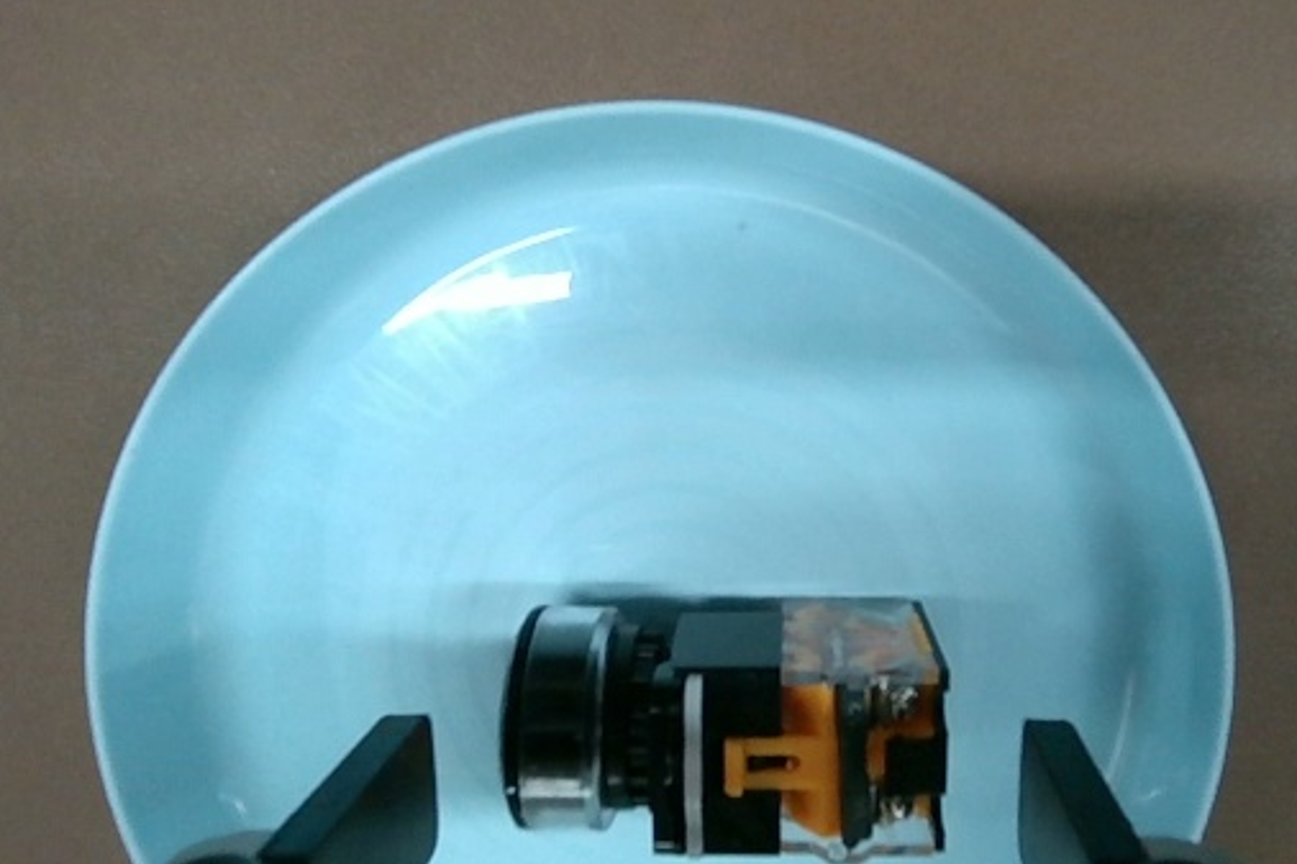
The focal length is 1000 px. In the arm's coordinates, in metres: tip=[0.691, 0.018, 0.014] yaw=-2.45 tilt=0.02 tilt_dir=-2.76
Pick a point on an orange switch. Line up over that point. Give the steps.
Orange switch: pixel (734, 752)
Spot straight below the gripper: (727, 773)
Offset right in the image ≈ 0.002 m
Offset up in the image ≈ 0.012 m
Image right, in the arm's axes = (cos(yaw), sin(yaw)) = (cos(-2.45), sin(-2.45)) = (-0.770, -0.638)
Image up, in the arm's axes = (-sin(yaw), cos(yaw)) = (0.638, -0.770)
Move = offset right · image right + offset up · image up = 0.002 · (-0.770, -0.638) + 0.012 · (0.638, -0.770) = (0.006, -0.011) m
Target = tip + move = (0.691, 0.018) + (0.006, -0.011) = (0.697, 0.007) m
Length of the move = √(0.006² + (-0.011)²) = 0.013 m
Lined up already (within 0.02 m)? 0.013 < 0.02, so yes
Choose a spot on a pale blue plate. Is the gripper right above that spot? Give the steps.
Pale blue plate: pixel (349, 439)
Spot straight below the gripper: (727, 773)
Offset right in the image ≈ -0.062 m
Offset up in the image ≈ 0.057 m
Image right, in the arm's axes = (cos(yaw), sin(yaw)) = (cos(-2.45), sin(-2.45)) = (-0.770, -0.638)
Image up, in the arm's axes = (-sin(yaw), cos(yaw)) = (0.638, -0.770)
Move = offset right · image right + offset up · image up = -0.062 · (-0.770, -0.638) + 0.057 · (0.638, -0.770) = (0.084, -0.004) m
Target = tip + move = (0.691, 0.018) + (0.084, -0.004) = (0.775, 0.014) m
Length of the move = √(0.084² + (-0.004)²) = 0.084 m
Lined up (within 0.02 m)? 0.084 ≥ 0.02, so no
